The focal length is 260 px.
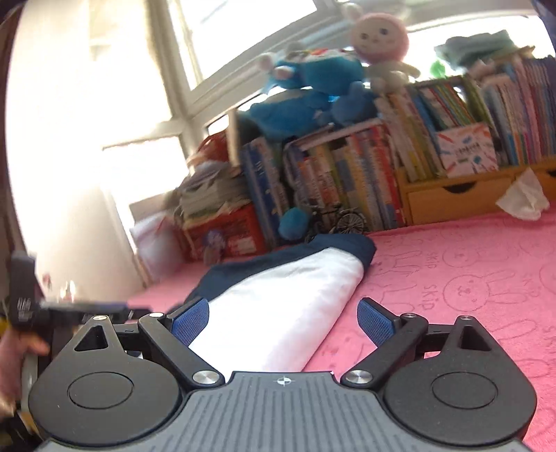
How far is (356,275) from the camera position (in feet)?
1.101

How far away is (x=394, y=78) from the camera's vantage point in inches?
18.77

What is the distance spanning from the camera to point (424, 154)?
493 millimetres

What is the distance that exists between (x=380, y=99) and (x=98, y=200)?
83.2 centimetres

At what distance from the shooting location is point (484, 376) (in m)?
0.044

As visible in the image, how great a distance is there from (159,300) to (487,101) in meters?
0.867

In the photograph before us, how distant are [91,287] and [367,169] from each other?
81.3 cm

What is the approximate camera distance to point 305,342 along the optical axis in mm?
242

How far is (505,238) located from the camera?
30.1 centimetres

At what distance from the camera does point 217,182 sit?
64.2 cm

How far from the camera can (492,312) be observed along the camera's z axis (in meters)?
0.194

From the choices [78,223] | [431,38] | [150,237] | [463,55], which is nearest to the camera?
[463,55]

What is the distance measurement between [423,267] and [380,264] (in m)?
0.078

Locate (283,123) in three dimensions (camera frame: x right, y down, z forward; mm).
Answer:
(-2, -277, 586)

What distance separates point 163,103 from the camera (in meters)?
0.907

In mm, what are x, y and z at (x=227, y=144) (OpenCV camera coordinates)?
(-157, -261, 679)

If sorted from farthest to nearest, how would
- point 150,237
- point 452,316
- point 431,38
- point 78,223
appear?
point 150,237 → point 78,223 → point 431,38 → point 452,316

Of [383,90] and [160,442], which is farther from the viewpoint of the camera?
[383,90]

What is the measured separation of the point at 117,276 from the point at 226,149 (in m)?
0.508

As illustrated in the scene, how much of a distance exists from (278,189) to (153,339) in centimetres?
58.9

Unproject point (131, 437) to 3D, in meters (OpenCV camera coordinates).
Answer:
(-0.029, 0.037, 0.032)

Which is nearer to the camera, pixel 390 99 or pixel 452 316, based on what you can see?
pixel 452 316
